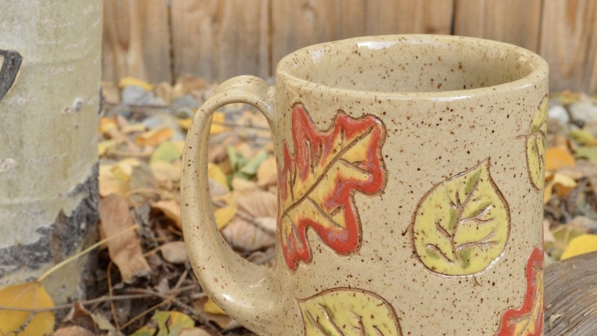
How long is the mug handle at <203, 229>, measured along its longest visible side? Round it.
about 8 centimeters
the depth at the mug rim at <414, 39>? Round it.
about 47 centimeters
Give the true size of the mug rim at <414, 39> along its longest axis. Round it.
about 9 centimeters
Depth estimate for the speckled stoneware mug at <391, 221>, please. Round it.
about 42 centimeters
